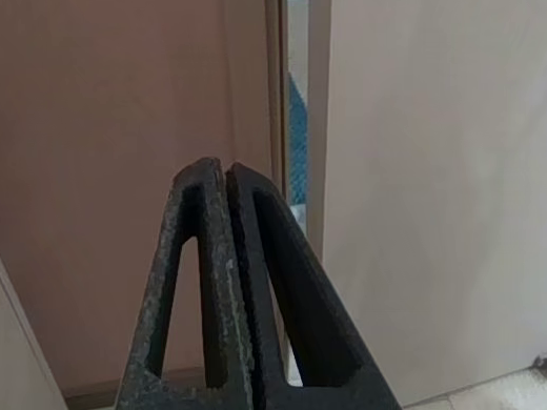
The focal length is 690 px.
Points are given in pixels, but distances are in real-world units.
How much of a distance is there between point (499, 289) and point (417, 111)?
285mm

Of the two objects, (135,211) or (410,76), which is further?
(135,211)

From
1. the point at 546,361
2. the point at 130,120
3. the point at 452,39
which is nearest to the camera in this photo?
the point at 452,39

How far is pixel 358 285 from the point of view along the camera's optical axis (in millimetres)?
689

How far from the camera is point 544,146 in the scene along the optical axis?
0.629 metres

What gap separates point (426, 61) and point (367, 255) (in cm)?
20.3

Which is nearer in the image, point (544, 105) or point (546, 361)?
point (544, 105)

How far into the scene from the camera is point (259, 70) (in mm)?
621

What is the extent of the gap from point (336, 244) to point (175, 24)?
0.250 m

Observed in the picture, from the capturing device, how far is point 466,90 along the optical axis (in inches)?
22.05

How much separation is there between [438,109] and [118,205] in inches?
14.34

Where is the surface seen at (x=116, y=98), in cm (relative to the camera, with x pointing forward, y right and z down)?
(65.6, -15.6, -10.5)

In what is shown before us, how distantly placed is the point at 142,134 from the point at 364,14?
289 mm

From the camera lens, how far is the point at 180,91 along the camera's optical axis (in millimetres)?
671

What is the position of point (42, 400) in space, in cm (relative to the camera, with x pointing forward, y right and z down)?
(62.0, -21.9, 18.4)

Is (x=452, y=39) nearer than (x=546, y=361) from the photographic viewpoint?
Yes

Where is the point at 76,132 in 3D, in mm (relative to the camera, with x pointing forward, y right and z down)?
(673, -201, -74)

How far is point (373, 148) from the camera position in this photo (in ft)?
1.893

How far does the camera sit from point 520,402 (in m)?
0.886

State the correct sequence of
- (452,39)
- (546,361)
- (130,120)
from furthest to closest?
(546,361) → (130,120) → (452,39)

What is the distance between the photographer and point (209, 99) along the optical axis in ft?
2.237

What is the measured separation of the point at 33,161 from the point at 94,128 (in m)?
0.073

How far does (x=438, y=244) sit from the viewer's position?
0.681 m
